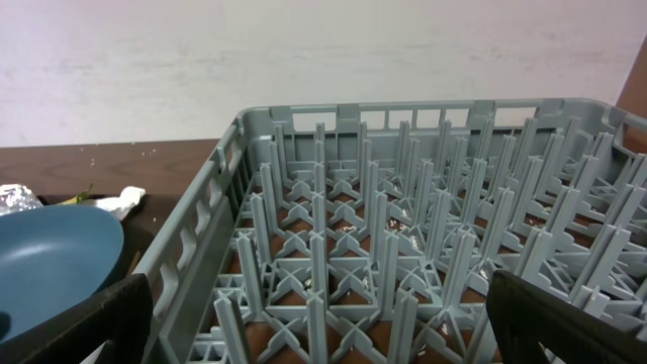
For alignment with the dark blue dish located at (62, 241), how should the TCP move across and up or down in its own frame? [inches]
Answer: left by 10.8 inches and down by 5.1 inches
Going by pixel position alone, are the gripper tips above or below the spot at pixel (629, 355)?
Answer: above
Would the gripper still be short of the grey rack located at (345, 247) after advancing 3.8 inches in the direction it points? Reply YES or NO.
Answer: YES
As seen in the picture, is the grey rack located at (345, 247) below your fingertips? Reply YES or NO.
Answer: NO
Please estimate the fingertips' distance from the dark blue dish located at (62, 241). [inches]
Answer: ~14.6 inches
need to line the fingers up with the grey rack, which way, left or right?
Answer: right
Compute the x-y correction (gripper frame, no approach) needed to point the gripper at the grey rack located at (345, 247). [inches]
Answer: right by 0.9 inches and down by 5.1 inches
